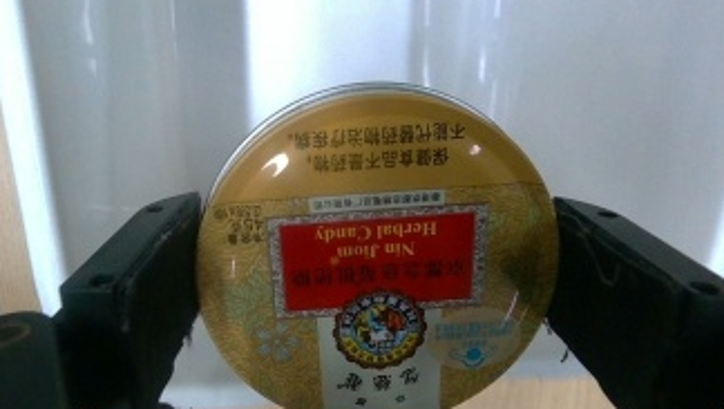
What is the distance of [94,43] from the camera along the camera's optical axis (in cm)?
19.8

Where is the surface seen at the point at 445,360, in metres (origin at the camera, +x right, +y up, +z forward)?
(0.015, -0.029, 0.092)

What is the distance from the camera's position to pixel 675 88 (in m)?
0.266

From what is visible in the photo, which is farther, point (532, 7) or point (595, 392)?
point (595, 392)

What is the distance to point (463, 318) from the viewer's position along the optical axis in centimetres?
9.0

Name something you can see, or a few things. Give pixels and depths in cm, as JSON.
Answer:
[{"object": "bin", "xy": [613, 59], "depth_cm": 25.3}]

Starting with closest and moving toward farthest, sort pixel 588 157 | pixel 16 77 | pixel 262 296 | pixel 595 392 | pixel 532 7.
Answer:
pixel 262 296 → pixel 16 77 → pixel 532 7 → pixel 588 157 → pixel 595 392

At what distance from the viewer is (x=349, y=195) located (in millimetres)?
81

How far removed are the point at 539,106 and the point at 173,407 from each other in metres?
0.252

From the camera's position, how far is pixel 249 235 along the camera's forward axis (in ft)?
0.268

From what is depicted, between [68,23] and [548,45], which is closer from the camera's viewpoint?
[68,23]

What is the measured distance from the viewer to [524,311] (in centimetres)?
9.2

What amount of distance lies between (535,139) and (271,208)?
0.208 meters

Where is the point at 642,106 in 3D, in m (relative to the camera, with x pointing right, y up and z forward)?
(0.146, 0.051, 0.265)

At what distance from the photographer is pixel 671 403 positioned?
0.245ft

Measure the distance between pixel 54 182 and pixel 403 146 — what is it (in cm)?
19.8

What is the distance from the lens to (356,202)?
3.21 inches

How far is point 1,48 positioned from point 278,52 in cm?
11.5
